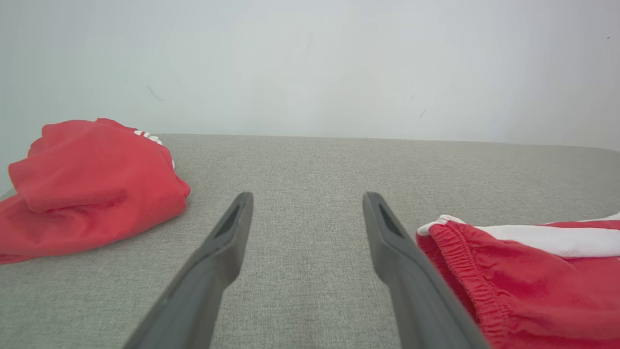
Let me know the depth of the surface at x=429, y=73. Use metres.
approx. 0.556 meters
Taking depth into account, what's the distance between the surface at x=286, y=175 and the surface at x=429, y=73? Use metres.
approx. 0.416 meters
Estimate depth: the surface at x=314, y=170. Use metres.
approx. 0.324 meters
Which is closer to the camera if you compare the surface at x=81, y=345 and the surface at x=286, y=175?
the surface at x=81, y=345
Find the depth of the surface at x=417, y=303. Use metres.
approx. 0.062 meters
